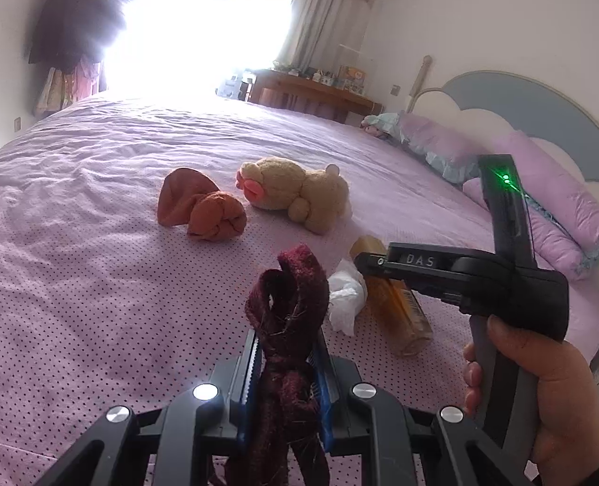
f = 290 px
- which nearer point <417, 163> or the orange rolled cloth seen at <198, 208>: orange rolled cloth seen at <198, 208>
- which nearer point <334, 441> or point <441, 187>: point <334, 441>
- which nearer point <236, 295> or point <474, 373>: point <474, 373>
- which nearer point <350, 68> or point <145, 345>: point <145, 345>
